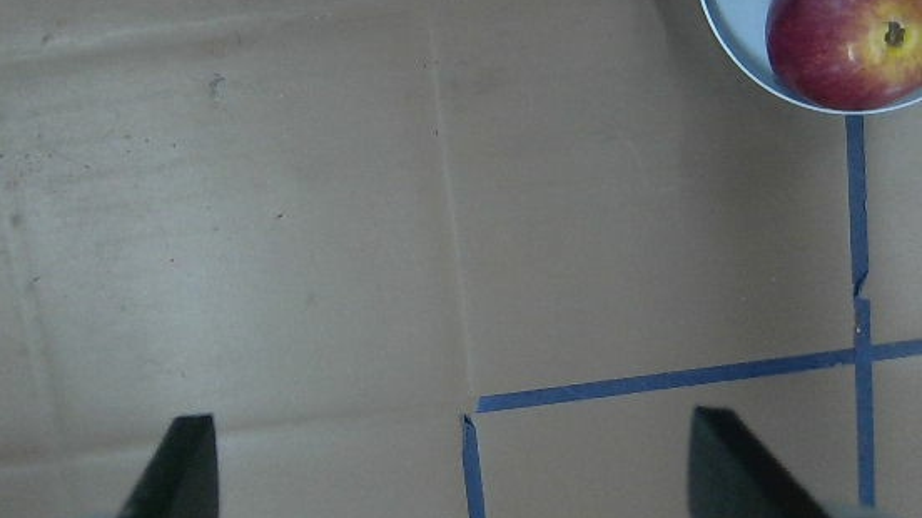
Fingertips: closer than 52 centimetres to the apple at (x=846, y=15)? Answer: yep
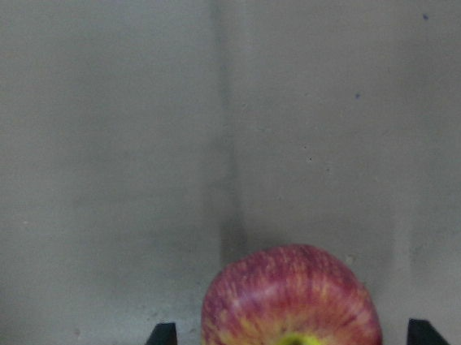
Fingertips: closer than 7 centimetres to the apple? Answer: yep
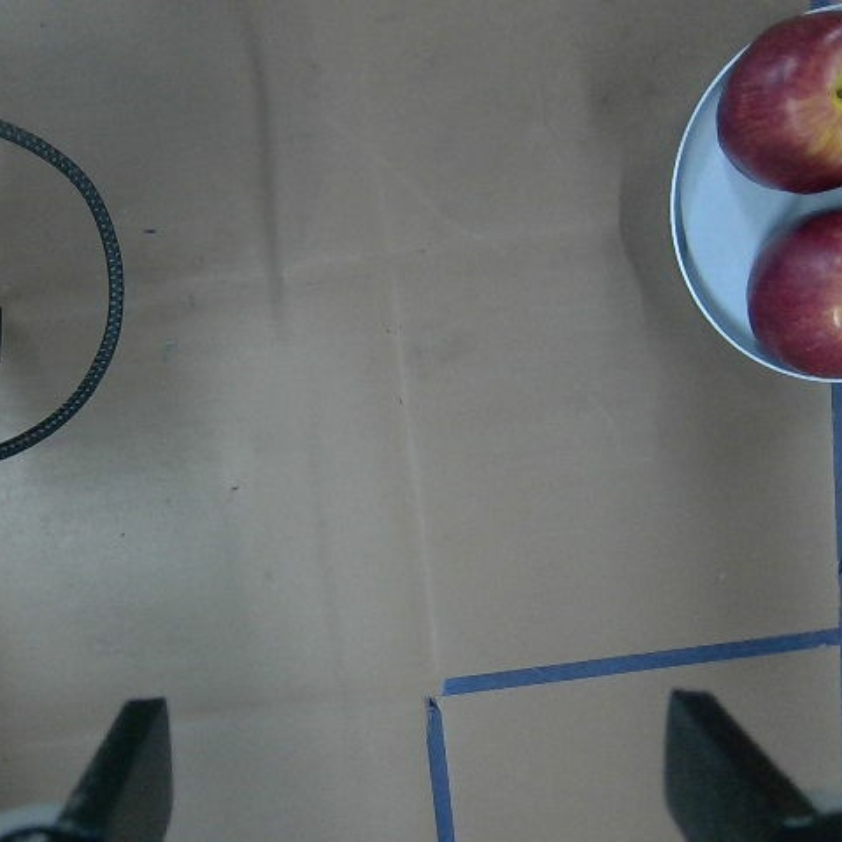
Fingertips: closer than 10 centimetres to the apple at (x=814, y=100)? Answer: nope
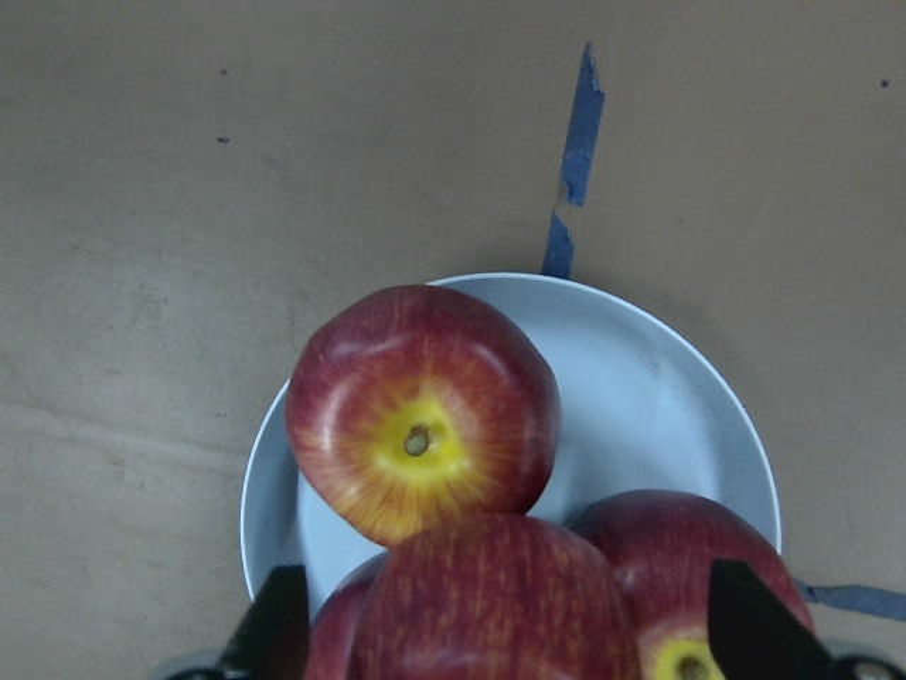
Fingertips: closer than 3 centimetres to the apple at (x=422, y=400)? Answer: nope
